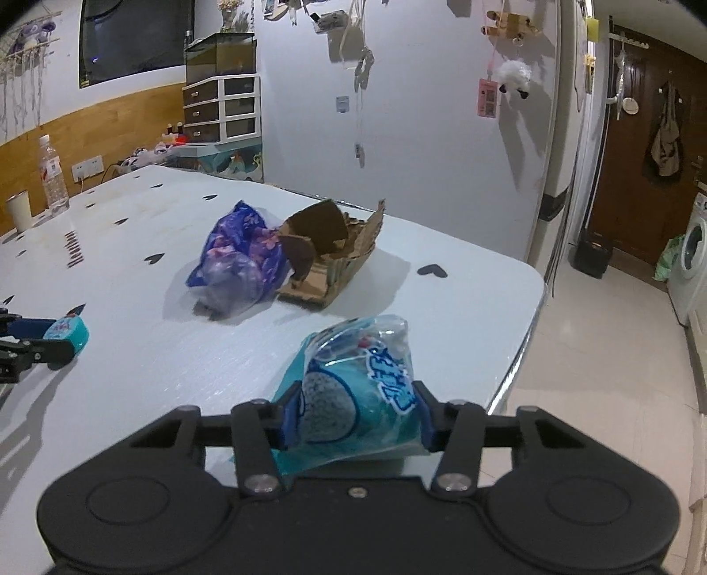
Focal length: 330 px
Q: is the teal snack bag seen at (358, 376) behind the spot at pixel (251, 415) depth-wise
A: yes
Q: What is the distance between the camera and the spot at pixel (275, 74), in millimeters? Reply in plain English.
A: The camera sees the spot at pixel (275, 74) at a depth of 1023 millimeters.
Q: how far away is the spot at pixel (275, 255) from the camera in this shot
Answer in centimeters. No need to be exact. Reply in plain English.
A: The distance from the camera to the spot at pixel (275, 255) is 27 centimeters.
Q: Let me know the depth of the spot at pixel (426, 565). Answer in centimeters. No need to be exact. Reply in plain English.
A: The spot at pixel (426, 565) is at a depth of 4 centimeters.
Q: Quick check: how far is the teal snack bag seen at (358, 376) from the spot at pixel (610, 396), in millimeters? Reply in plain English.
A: The actual distance between the teal snack bag seen at (358, 376) and the spot at pixel (610, 396) is close to 1394 millimeters.
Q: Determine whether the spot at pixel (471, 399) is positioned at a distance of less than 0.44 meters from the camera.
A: yes
